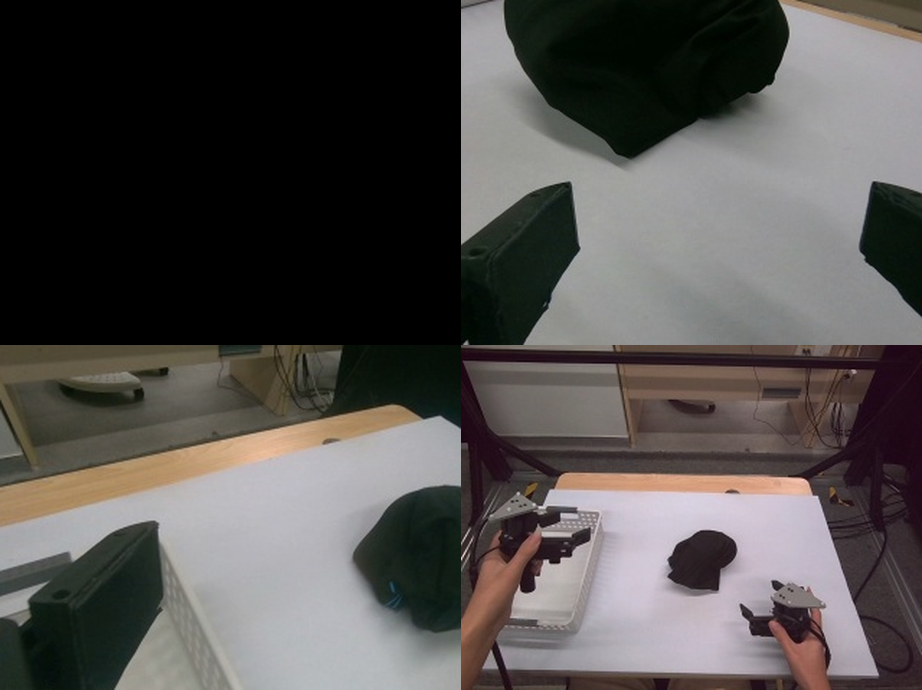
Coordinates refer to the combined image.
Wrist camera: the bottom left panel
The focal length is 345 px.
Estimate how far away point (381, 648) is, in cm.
30.9
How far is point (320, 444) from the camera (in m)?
0.581
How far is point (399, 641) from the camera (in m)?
0.316
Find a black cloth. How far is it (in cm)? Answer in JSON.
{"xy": [423, 551], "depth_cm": 30.9}
